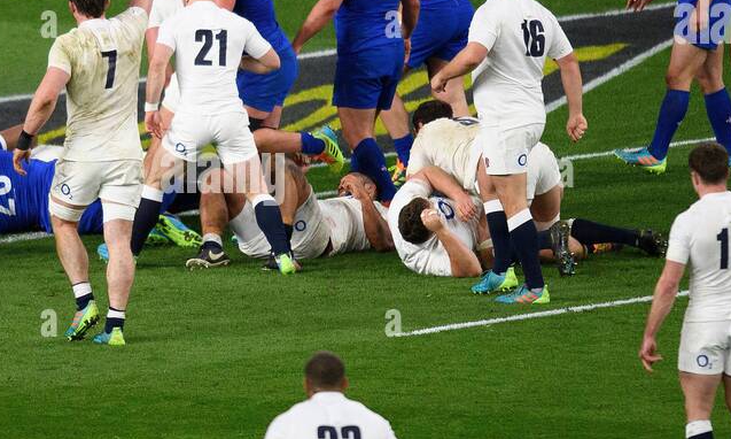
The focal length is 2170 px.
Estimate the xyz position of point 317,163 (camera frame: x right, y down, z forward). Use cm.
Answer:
(-42, -49, 1906)

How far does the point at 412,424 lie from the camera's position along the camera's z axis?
11.3 m

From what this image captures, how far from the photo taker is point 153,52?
13.8 m

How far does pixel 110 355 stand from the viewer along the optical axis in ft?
42.2

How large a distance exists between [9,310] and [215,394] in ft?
9.37

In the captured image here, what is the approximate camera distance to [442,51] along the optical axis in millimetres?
17710

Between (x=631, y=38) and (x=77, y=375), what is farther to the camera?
(x=631, y=38)

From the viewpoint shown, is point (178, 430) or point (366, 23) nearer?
point (178, 430)

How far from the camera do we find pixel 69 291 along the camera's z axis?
14.8 m

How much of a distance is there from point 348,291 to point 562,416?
136 inches

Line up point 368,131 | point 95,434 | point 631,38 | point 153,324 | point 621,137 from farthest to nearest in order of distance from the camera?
point 631,38
point 621,137
point 368,131
point 153,324
point 95,434

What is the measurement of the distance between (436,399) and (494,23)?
2.92 m

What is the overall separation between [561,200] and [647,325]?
21.8 feet

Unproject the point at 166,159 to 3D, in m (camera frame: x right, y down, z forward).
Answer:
(-1.31, -0.40, 14.27)

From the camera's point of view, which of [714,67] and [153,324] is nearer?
[153,324]

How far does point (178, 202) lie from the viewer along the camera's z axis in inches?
650

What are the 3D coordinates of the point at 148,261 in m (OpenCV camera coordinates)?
(-1.59, 0.31, 15.88)

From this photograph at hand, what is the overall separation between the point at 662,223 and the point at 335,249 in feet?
8.05

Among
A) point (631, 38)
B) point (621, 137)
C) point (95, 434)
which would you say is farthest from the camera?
point (631, 38)

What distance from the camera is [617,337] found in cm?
1306

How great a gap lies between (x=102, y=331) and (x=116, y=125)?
1362mm

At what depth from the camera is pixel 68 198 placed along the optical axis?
1297 cm

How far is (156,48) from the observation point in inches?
545
